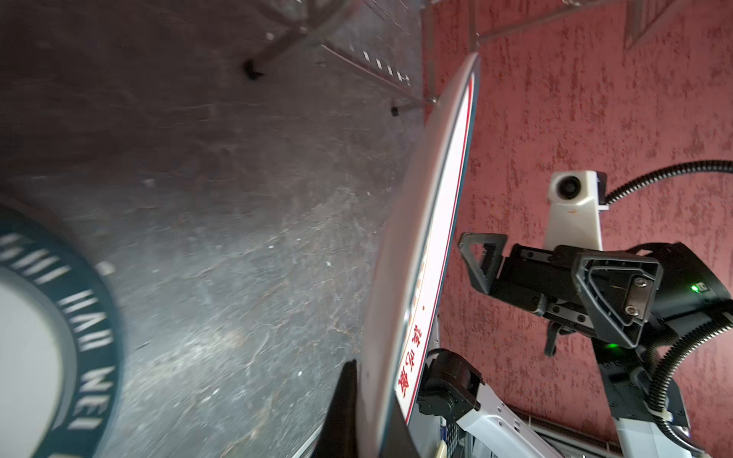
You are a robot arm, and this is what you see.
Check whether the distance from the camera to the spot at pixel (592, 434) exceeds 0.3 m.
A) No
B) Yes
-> B
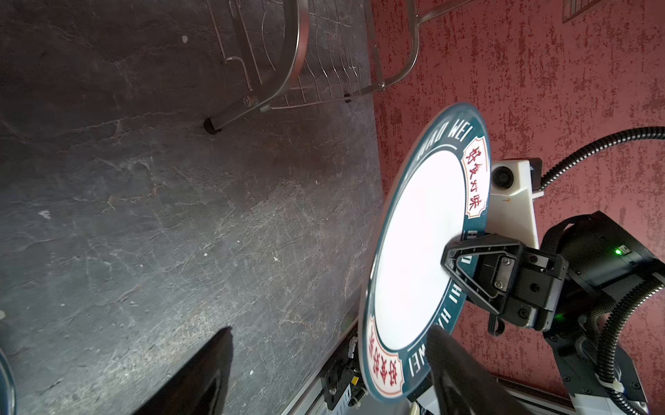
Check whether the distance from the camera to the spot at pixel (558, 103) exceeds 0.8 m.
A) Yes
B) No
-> B
